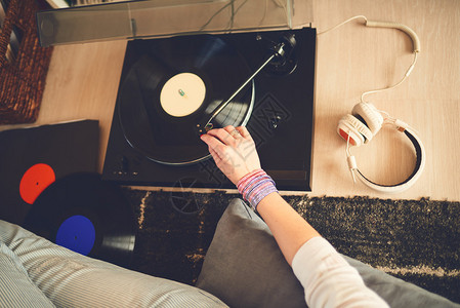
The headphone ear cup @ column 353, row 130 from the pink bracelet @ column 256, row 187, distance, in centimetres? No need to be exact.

24

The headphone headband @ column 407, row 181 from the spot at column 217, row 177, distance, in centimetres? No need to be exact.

39

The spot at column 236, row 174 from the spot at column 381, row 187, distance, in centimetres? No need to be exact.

31

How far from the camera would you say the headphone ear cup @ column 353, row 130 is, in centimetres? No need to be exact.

80

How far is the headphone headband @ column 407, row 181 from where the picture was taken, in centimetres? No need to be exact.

81

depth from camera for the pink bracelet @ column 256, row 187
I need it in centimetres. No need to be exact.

72

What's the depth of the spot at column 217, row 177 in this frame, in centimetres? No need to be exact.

85

